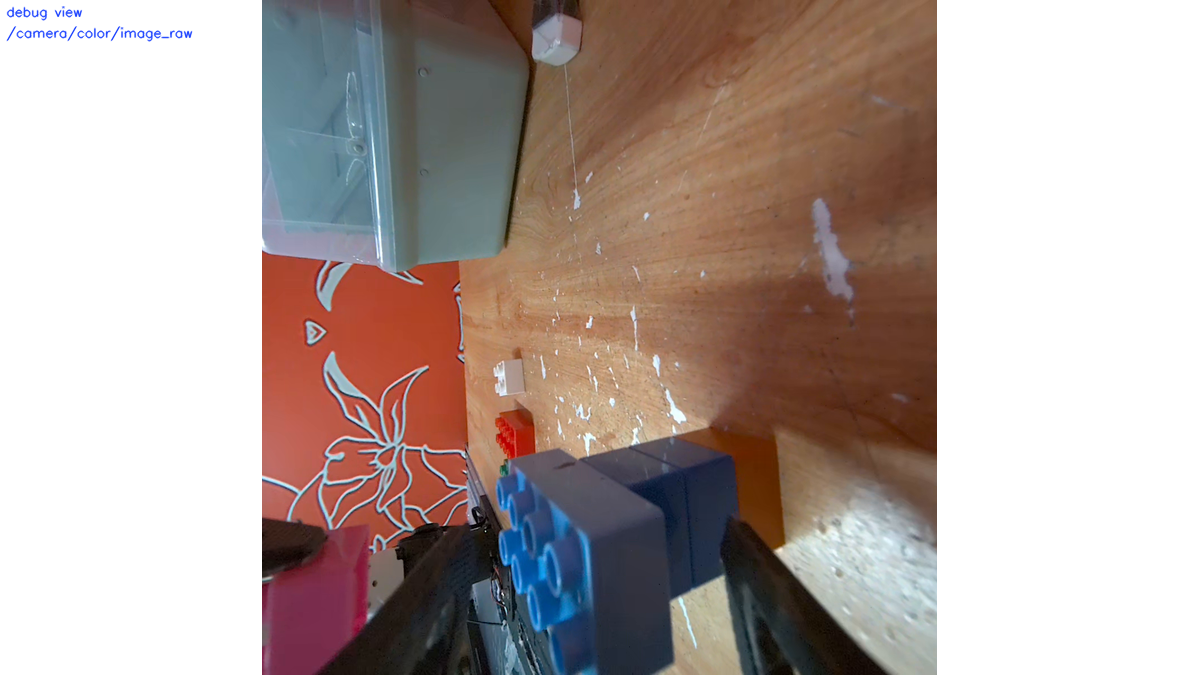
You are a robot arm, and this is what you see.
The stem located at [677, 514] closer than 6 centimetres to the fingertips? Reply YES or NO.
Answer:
YES.
